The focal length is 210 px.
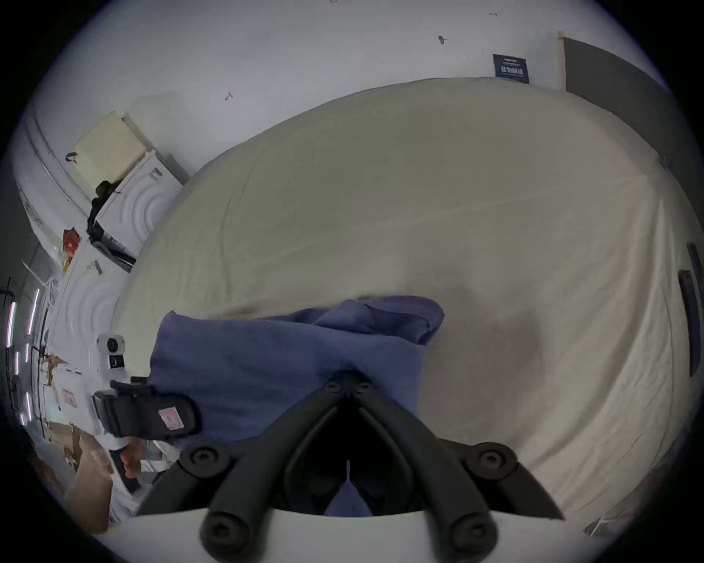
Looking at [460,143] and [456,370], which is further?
[460,143]

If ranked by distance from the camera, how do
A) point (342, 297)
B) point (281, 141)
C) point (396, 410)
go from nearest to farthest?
point (396, 410) → point (342, 297) → point (281, 141)

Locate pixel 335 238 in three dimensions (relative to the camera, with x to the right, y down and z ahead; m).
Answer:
(-0.016, -0.042, 0.198)

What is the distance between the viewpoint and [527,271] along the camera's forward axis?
0.122 meters

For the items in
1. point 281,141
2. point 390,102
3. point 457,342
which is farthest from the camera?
point 281,141

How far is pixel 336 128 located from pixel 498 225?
0.394m

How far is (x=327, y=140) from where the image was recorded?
1.118 ft

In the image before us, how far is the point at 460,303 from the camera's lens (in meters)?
0.132

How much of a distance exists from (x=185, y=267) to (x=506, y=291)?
456 mm

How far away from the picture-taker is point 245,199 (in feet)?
1.069

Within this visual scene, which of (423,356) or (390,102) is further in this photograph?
(390,102)

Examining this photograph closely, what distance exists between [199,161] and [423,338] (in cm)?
152.4

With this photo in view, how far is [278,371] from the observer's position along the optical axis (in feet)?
0.417

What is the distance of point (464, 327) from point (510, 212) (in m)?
0.119

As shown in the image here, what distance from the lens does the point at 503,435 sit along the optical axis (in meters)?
0.082

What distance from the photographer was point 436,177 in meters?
0.196

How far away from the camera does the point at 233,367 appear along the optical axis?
0.135 meters

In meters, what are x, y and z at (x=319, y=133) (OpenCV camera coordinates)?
(-0.073, -0.331, 0.385)

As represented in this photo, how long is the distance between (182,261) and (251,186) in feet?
0.670

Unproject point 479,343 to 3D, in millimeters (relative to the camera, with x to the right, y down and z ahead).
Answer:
(83, 40, 116)

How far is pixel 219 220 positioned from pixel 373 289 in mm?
342

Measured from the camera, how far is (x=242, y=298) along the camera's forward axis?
8.13 inches
